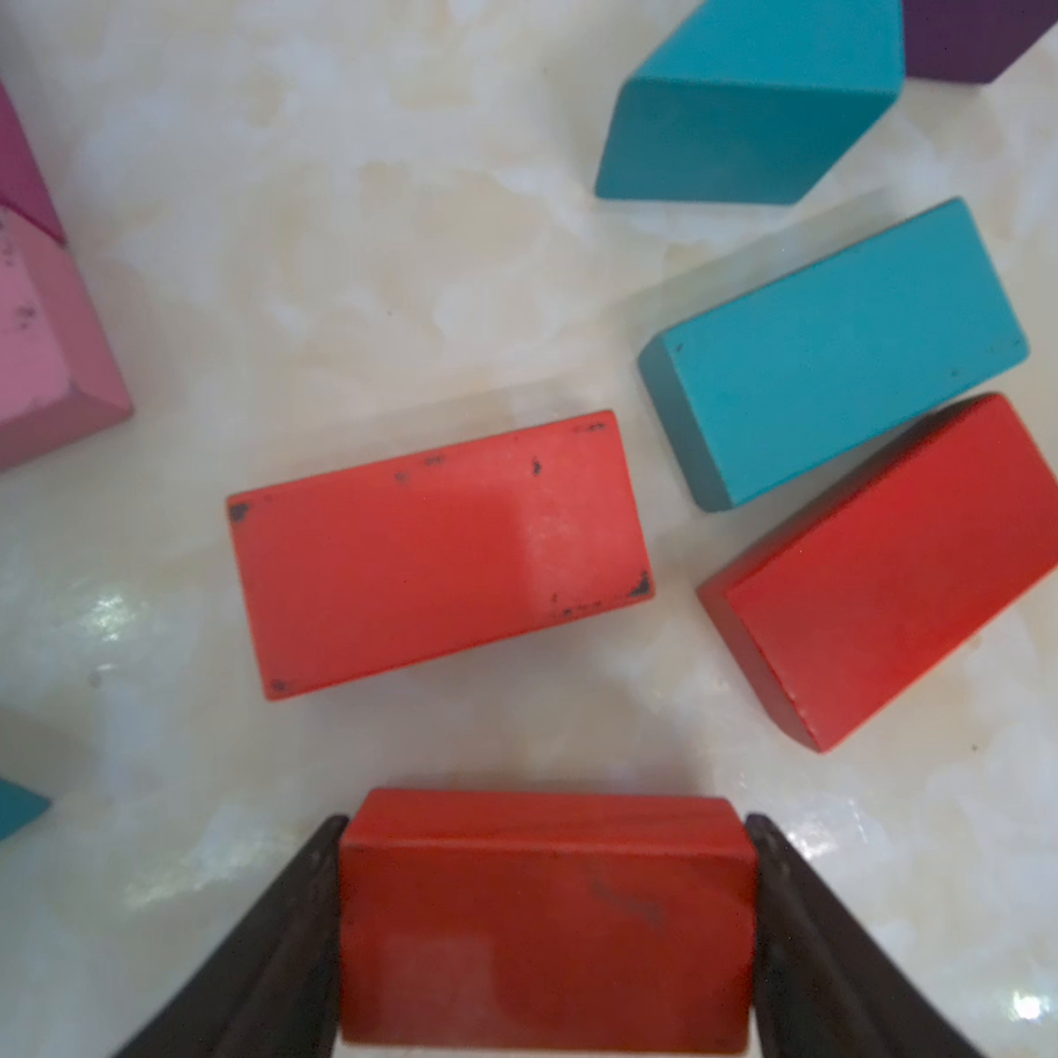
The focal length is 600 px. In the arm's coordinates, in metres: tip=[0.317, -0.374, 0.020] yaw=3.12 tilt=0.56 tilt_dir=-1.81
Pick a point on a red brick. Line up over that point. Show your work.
Red brick: at (548, 935)
Where the gripper would land: (550, 851)
Gap right in the image ≈ -0.003 m
Gap up in the image ≈ -0.003 m
Image right, in the arm's axes = (cos(yaw), sin(yaw)) = (cos(3.12), sin(3.12)) = (-1.000, 0.022)
Image up, in the arm's axes = (-sin(yaw), cos(yaw)) = (-0.022, -1.000)
Move = gap right * image right + gap up * image up = -0.003 * (-1.000, 0.022) + (-0.003) * (-0.022, -1.000) = (0.003, 0.003) m
Target = tip + move = (0.317, -0.374) + (0.003, 0.003) = (0.320, -0.371) m
Distance to move = sqrt(0.003^2 + 0.003^2) = 0.004 m
Already lined up (within 0.02 m)? 0.004 < 0.02, so yes
